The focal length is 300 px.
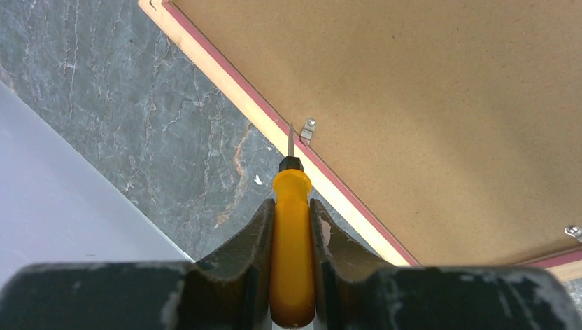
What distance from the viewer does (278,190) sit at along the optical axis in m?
0.133

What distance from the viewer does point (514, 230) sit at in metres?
0.205

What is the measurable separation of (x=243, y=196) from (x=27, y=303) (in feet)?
0.882

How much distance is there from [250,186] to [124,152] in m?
0.152

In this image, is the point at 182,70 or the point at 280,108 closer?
the point at 280,108

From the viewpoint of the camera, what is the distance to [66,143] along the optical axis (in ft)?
1.208

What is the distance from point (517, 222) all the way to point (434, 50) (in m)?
0.131

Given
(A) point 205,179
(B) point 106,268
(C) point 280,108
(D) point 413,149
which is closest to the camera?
(B) point 106,268

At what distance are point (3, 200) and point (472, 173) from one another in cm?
47.2

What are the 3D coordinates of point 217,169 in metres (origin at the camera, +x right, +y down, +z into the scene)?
(-0.071, 0.004, 0.292)

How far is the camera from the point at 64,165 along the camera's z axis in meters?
0.396

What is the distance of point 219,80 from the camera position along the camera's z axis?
0.711ft

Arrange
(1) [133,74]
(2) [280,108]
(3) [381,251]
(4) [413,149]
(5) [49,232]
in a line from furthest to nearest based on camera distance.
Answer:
1. (5) [49,232]
2. (1) [133,74]
3. (3) [381,251]
4. (2) [280,108]
5. (4) [413,149]

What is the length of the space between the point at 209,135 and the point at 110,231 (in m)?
0.243

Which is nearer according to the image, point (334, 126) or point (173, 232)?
point (334, 126)

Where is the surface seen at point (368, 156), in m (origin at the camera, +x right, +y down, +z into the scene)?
(0.056, -0.006, 0.217)

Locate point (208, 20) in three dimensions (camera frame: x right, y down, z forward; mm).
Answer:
(-57, -99, 208)

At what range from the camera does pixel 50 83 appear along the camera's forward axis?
31.5 centimetres

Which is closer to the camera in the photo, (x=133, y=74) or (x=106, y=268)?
(x=106, y=268)

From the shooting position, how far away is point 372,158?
21.6cm

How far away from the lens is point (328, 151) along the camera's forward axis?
0.226m

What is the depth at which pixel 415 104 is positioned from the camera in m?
0.187

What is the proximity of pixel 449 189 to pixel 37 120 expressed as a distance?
0.447 metres
